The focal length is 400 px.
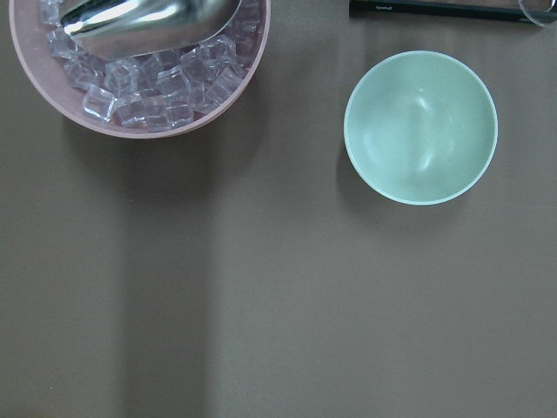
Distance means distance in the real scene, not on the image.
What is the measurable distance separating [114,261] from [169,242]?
0.058 metres

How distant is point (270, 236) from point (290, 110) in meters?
0.129

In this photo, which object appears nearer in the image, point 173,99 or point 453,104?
point 173,99

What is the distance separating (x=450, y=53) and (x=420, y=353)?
30.8 centimetres

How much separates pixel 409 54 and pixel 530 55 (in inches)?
6.22

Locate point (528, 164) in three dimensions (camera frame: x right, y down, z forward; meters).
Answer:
(0.256, -0.045, 0.412)

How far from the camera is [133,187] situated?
0.403 metres

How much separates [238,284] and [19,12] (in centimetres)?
29.5

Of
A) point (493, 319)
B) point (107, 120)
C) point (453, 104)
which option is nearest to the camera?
point (107, 120)

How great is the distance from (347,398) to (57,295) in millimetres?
308

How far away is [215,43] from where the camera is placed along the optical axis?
0.337 metres

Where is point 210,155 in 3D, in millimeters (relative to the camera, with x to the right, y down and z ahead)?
(-70, -53, 405)

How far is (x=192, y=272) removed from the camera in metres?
0.403

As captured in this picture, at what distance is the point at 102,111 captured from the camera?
34.4cm

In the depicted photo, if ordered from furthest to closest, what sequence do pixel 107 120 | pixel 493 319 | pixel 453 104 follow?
pixel 493 319, pixel 453 104, pixel 107 120

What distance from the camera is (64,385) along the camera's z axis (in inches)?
15.71

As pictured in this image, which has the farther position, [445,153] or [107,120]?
[445,153]

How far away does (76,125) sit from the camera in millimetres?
402

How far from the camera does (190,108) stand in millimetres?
354

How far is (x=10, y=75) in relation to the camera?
15.79 inches

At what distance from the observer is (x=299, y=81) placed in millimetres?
408

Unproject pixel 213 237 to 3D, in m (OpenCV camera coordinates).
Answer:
(-0.066, 0.030, 0.404)

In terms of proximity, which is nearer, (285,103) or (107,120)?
(107,120)
